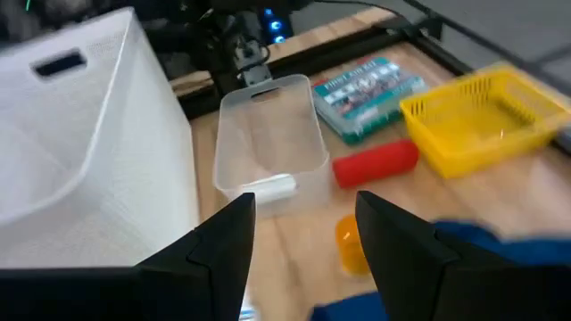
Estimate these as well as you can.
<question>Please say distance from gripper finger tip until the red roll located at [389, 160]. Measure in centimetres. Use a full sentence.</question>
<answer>The Euclidean distance from the gripper fingertips to the red roll located at [389, 160] is 28.1 centimetres.</answer>
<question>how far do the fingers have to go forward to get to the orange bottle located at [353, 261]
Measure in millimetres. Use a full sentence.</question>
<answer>Projected onto the approach axis, the distance from the fingertips to the orange bottle located at [353, 261] comes to 133 millimetres.</answer>
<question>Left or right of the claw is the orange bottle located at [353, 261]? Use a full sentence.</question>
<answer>In the photo, the orange bottle located at [353, 261] is found to the right of the gripper.</answer>
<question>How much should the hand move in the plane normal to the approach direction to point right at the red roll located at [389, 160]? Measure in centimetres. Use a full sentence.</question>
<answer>In the gripper frame, pointing the fingers straight at the red roll located at [389, 160] calls for a shift of 12.2 centimetres right and 7.1 centimetres down.</answer>
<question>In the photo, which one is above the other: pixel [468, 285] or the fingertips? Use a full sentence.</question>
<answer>In the photo, the fingertips are above pixel [468, 285].</answer>
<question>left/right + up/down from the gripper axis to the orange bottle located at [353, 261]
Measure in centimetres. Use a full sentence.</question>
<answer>The alignment correction needed for the orange bottle located at [353, 261] in the tool frame is 5.8 centimetres right and 13.5 centimetres down.</answer>
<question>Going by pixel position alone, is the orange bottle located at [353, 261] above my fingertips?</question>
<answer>No.</answer>
